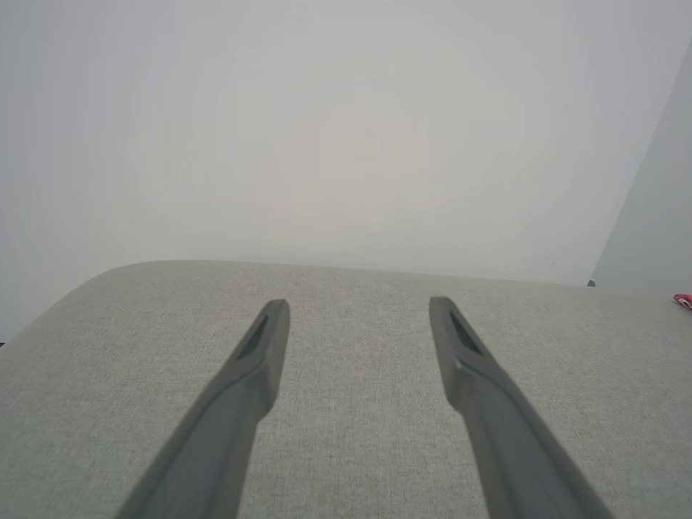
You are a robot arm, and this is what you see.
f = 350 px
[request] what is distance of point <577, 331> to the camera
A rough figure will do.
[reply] 36 cm.
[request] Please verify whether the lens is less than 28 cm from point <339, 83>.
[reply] No.
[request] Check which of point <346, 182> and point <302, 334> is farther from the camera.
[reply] Point <346, 182>.
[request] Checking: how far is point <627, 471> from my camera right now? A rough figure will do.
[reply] 23 cm.
